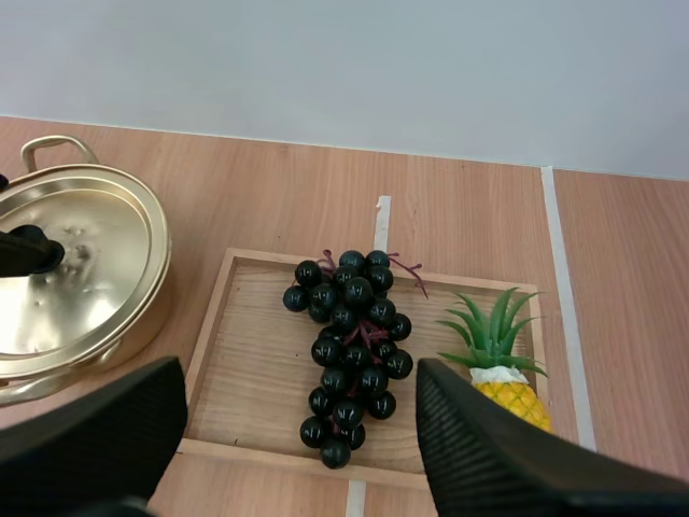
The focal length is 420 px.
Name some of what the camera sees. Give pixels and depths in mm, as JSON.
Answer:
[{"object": "grapes", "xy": [350, 345], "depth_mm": 292}, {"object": "toy pineapple", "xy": [506, 393], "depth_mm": 259}, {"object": "wooden tray", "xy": [248, 366], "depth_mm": 321}]

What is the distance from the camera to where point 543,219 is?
1.307 feet

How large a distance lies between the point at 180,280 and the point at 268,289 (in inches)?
3.23

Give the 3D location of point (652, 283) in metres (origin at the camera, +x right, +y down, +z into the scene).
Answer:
(0.270, 0.019, 0.365)

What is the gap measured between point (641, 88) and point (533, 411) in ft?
0.927

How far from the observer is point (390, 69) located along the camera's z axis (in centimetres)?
35.5

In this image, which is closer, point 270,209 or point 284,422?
point 284,422

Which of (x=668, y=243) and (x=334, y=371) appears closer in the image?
(x=334, y=371)

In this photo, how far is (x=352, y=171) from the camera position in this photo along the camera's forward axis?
0.426 metres

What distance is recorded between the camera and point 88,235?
0.302 metres

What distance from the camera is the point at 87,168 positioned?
33.2cm

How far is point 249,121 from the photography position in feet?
1.402

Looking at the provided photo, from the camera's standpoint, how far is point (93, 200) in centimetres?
32.1

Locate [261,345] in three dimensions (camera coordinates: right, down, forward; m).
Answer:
(-0.068, 0.065, 0.330)

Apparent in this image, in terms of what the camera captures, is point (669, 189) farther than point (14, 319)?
Yes

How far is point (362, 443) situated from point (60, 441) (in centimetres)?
24.2

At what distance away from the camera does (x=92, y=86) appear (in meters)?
0.412

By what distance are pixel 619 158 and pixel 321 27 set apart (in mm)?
312
